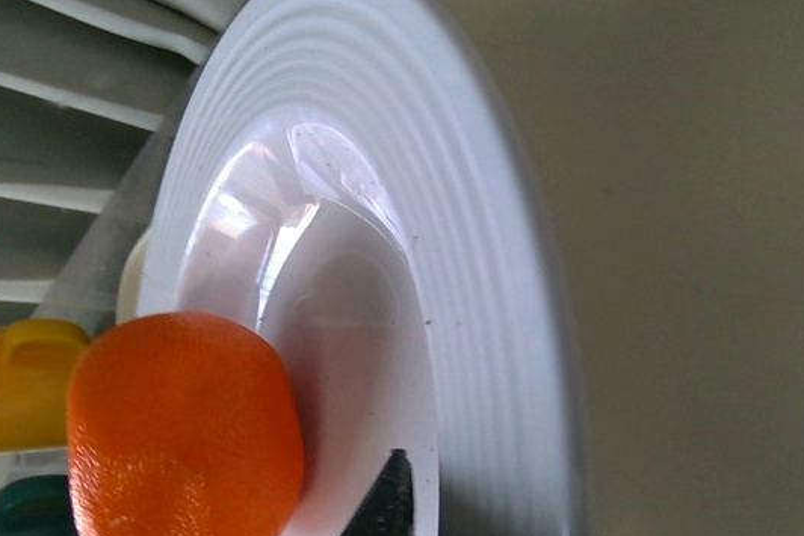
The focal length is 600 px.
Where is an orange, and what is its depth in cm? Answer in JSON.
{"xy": [185, 434], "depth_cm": 14.3}
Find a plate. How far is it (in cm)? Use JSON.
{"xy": [349, 210], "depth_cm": 15.2}
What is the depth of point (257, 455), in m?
0.150
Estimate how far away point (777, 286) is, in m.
0.100
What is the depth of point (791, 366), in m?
0.098
